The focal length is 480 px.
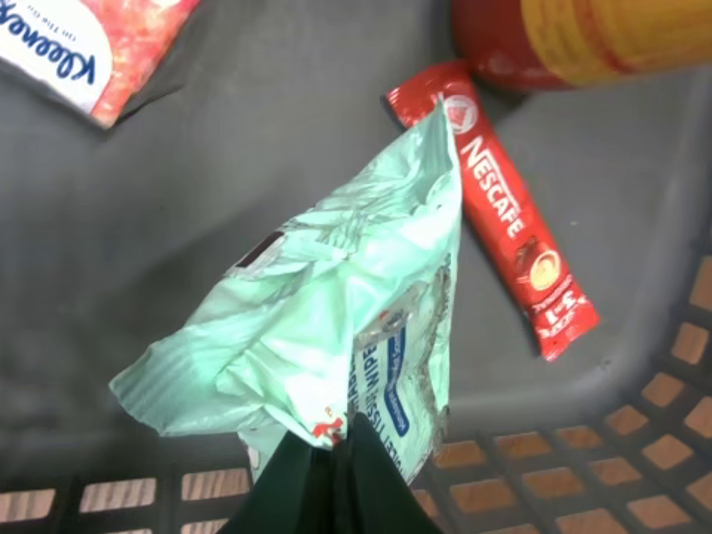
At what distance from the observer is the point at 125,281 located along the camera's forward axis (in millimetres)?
180

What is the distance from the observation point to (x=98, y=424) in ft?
0.618

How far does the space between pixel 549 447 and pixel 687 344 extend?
0.091 meters

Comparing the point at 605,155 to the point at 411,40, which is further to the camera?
the point at 605,155

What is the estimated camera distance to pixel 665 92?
23.0cm

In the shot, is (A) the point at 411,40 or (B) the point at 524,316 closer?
(A) the point at 411,40

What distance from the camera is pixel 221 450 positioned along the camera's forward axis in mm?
201

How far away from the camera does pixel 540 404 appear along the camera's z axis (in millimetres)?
254

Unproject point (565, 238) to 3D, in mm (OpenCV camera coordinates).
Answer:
(101, -14, 237)

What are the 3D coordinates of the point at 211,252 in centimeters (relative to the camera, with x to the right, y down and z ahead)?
(-5.7, -0.6, 18.7)

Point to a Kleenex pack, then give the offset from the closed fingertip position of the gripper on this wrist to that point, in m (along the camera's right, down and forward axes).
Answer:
(66, 45), offset (-0.083, -0.102, 0.046)

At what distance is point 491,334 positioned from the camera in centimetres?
23.8

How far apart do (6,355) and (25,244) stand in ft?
0.144

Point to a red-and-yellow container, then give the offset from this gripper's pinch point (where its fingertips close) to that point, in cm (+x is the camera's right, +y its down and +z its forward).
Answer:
(600, 37), offset (7.3, -9.7, 4.0)

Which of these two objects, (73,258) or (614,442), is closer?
(73,258)

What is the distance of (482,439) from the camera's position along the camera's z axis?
0.230 metres

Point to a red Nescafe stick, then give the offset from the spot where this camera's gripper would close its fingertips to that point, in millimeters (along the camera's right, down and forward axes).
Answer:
(511, 208), offset (73, -60, 119)

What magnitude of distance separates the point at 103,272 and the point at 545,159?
7.61 inches

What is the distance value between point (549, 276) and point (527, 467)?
0.088 metres

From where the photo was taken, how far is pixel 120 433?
0.192 metres
